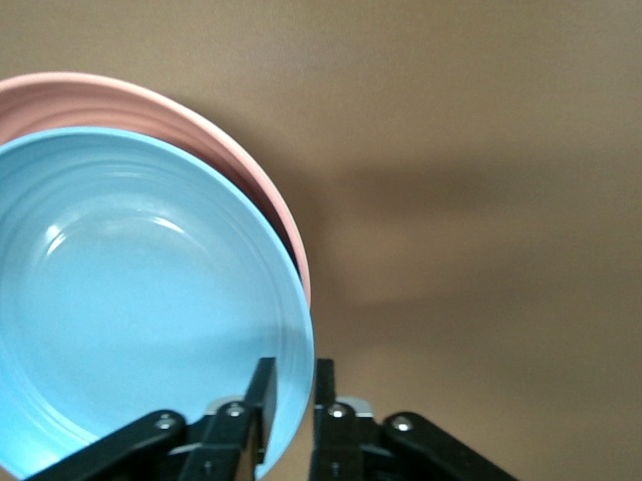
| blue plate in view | True. |
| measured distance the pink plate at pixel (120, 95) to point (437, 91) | 13.9 cm. |
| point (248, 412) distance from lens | 11.7 cm. |
